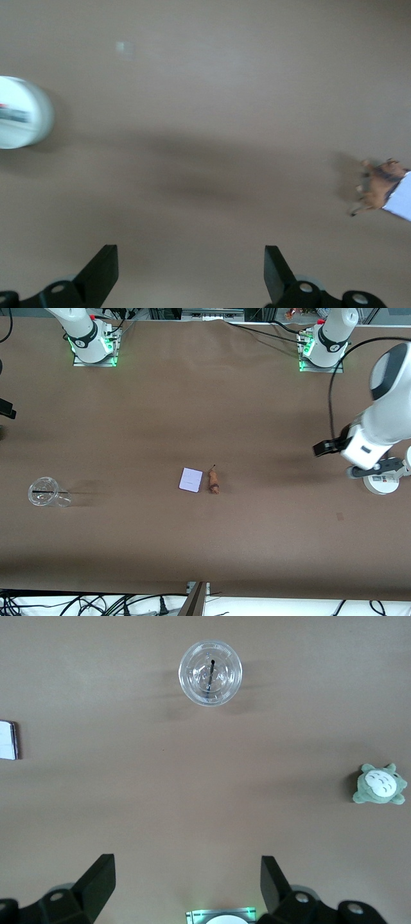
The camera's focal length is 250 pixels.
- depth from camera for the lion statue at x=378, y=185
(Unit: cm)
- 41.6 centimeters
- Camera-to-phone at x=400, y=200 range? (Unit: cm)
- 46.1 centimeters
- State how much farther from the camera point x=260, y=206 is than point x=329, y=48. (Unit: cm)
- 6.8 centimeters
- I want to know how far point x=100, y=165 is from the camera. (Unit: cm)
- 45.6 centimeters
